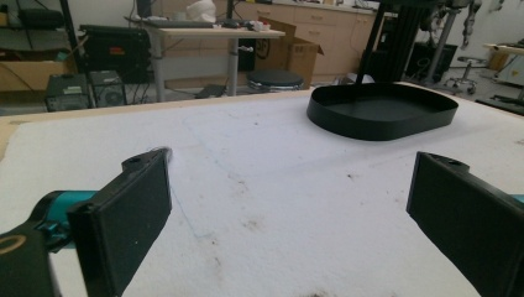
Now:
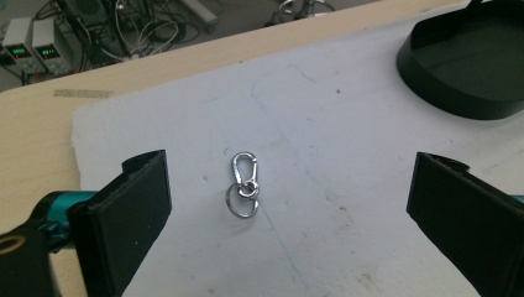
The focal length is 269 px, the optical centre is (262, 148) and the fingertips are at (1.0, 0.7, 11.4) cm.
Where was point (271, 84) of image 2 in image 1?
[201, 118]
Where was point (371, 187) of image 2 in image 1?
[270, 171]
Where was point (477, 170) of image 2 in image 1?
[365, 165]
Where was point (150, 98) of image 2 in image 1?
[95, 120]
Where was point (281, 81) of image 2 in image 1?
[210, 116]
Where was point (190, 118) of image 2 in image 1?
[125, 131]
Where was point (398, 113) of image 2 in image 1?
[303, 135]
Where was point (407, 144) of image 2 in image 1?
[307, 150]
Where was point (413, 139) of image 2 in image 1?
[313, 148]
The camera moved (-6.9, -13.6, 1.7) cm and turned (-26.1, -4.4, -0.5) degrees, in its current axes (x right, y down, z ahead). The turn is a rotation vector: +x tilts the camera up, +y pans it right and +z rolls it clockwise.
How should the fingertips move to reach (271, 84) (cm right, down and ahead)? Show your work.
In image 1: (201, 118)
Lens distortion: small
With the camera's turn undone = (201, 118) rotated by (26.1, 4.4, 0.5) degrees = (215, -22)
Parallax in y = -22 − 84 = -106 px
Pixels from centre = -22 − 148 = -170 px
Depth = (focal length × move down − pixels from centre × move ahead) / parallax = (269 × (-13.6) − (-170) × 1.7) / (-106) = (-3658.4 − (-289)) / (-106) = -3369.4 / (-106) = 31.8 cm
Right of the camera = (x − centre x) × depth / focal length = (271 − 262) × 31.8 / 269 = 1.1 cm
Down from the camera = (y − centre y) × depth / focal length = (84 − 148) × 31.8 / 269 = -7.6 cm
From the fingertips = (right, down, depth) − fingertips = (1.1, -7.6, 31.8) − (1.0, 0.7, 11.4) = (0.1, -8.3, 20.4) cm
Between the fingers? no
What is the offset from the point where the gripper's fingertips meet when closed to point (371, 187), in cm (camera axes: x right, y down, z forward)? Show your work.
In image 1: (270, 171)
Lens distortion: small
With the camera's turn undone = (270, 171) rotated by (26.1, 4.4, 0.5) degrees = (293, 43)
Parallax in y = 43 − 187 = -144 px
Pixels from centre = 43 − 148 = -105 px
Depth = (focal length × move down − pixels from centre × move ahead) / parallax = (269 × (-13.6) − (-105) × 1.7) / (-144) = (-3658.4 − (-178.5)) / (-144) = -3479.9 / (-144) = 24.2 cm
Right of the camera = (x − centre x) × depth / focal length = (371 − 262) × 24.2 / 269 = 9.8 cm
Down from the camera = (y − centre y) × depth / focal length = (187 − 148) × 24.2 / 269 = 3.5 cm
From the fingertips = (right, down, depth) − fingertips = (9.8, 3.5, 24.2) − (1.0, 0.7, 11.4) = (8.8, 2.8, 12.8) cm
Between the fingers? no
